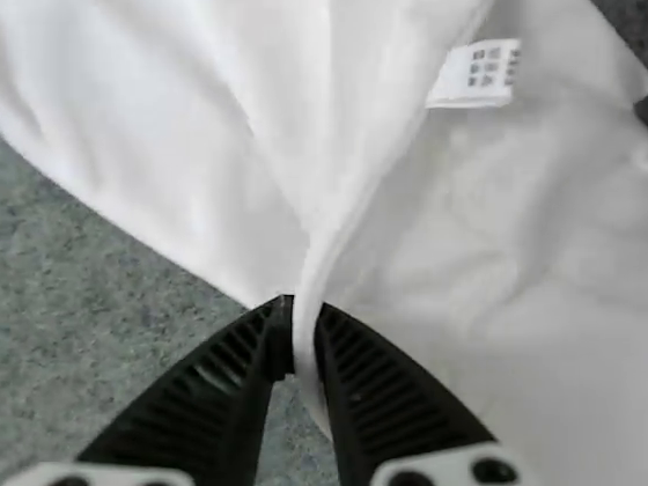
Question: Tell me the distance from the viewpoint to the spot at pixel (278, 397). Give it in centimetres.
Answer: 15.9

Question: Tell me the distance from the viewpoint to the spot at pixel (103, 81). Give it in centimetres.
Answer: 14.5

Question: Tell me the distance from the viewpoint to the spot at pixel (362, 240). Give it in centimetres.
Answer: 14.6

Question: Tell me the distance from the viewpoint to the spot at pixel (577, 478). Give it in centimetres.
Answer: 15.3

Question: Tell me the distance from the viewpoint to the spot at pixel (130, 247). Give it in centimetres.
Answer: 15.1

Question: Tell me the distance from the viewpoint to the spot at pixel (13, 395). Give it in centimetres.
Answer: 15.4

